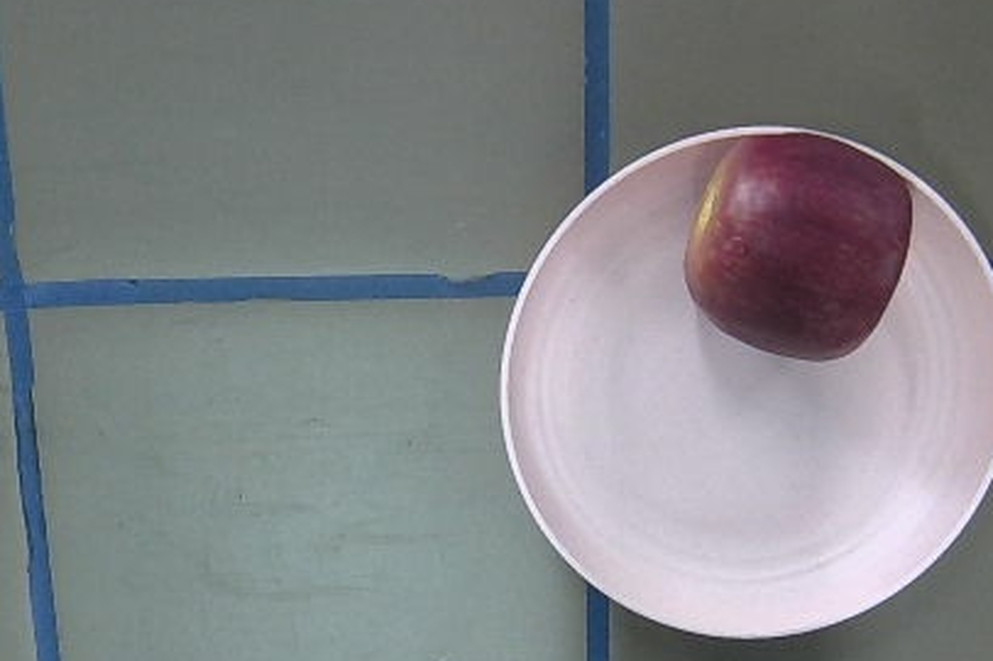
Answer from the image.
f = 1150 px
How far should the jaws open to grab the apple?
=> 0.070 m.
